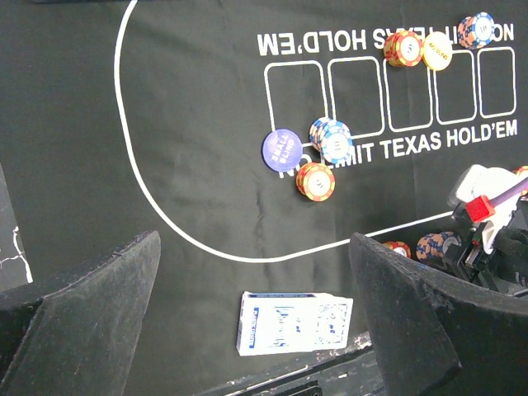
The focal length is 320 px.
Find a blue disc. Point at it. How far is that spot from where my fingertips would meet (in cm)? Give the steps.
Where the fingertips would meet: pixel (253, 240), depth: about 14.9 cm
Blue disc: pixel (281, 146), depth: about 36.1 cm
Ahead = object depth - fingertip depth = 36.1 - 14.9 = 21.2 cm
Right of the fingertips: about 2.8 cm
Down from the fingertips: about -7.9 cm
Distance = sqrt(ahead^2 + right^2 + down^2) = sqrt(21.2^2 + 2.8^2 + (-7.9)^2) = 22.8 cm
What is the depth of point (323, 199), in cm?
36.9
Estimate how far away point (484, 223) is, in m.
0.311
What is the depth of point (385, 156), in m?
0.410
